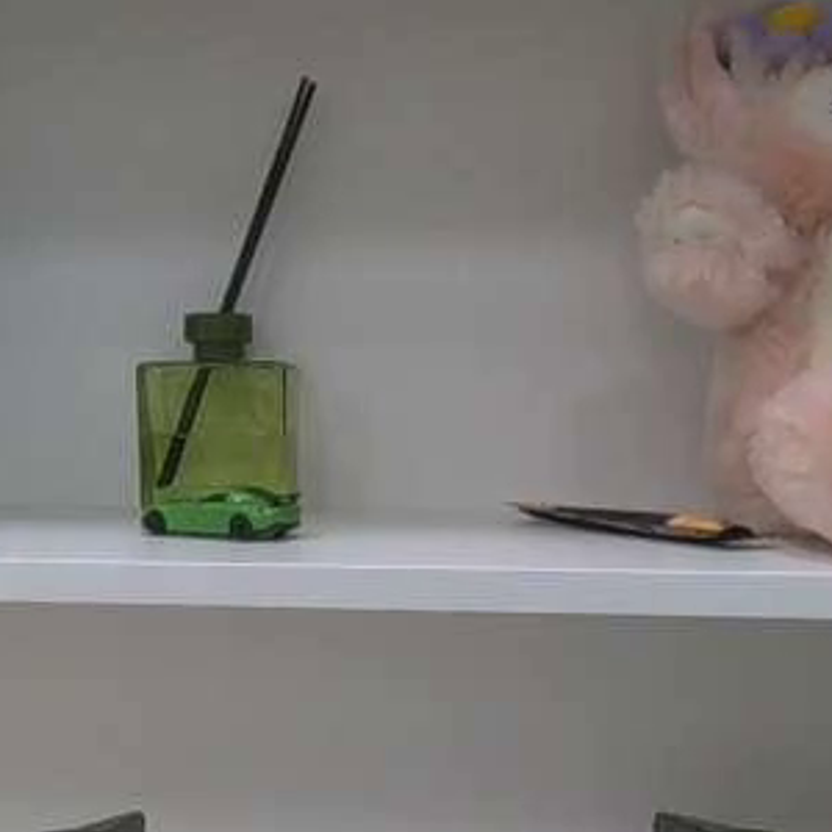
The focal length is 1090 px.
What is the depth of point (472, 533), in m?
0.550
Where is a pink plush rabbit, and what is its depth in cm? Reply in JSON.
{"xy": [819, 228], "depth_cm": 51.4}
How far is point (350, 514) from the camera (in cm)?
65.0
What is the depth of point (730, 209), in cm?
47.3
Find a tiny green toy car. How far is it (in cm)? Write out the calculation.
Location: (245, 514)
Edge pixels: (145, 513), (298, 513)
Size in pixels = 298 - 145 = 153 px
Actual size ≈ 7.6 cm
Depth = focal length * actual size / size in pixels = 1090 * 7.6 / 153 = 54.1 cm
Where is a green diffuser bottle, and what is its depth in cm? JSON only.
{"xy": [220, 409], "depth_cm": 63.2}
